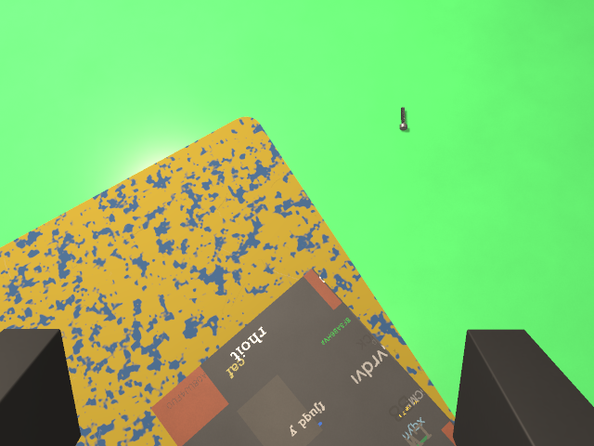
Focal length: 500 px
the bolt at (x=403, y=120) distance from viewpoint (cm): 37.2
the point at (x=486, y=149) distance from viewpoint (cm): 36.7
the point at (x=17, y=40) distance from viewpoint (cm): 41.8
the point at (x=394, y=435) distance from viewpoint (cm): 28.2
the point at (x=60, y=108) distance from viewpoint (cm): 39.5
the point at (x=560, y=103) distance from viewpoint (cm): 37.6
